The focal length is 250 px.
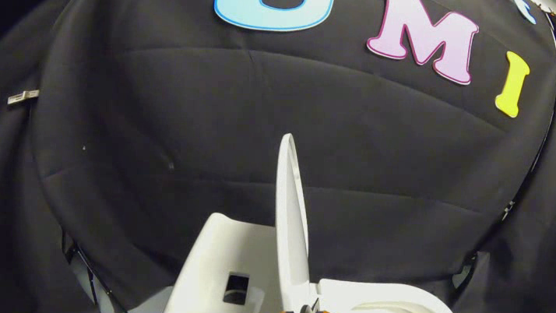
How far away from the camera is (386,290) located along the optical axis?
1.706 feet

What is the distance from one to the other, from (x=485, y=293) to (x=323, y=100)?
1.332 metres

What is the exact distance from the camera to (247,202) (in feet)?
2.372

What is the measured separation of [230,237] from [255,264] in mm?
84

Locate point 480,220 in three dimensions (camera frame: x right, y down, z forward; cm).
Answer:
(88.2, 26.4, 83.0)

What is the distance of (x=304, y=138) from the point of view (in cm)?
67.0

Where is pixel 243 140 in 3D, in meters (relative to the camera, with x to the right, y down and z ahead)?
(-0.089, -0.049, 0.657)

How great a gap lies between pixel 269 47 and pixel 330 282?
2.215 ft

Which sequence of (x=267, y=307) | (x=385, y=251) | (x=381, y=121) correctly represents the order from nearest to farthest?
(x=267, y=307) < (x=381, y=121) < (x=385, y=251)

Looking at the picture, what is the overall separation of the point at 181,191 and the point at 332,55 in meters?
0.579

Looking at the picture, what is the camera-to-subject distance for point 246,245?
1.445 feet

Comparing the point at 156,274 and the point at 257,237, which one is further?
the point at 156,274

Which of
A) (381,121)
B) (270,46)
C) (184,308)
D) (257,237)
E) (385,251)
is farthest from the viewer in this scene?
(385,251)

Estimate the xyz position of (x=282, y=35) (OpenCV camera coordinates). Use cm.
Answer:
(0.1, -35.1, 57.0)

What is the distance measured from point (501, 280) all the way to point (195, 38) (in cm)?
163.6

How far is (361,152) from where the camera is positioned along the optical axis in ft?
2.284

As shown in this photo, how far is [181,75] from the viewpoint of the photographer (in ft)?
1.904

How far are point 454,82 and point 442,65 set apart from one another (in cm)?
7.7

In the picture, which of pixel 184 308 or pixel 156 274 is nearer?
pixel 184 308

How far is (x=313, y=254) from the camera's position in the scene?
820mm

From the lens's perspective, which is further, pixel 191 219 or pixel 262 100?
pixel 191 219

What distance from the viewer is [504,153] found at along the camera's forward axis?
28.23 inches

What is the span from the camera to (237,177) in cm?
69.2
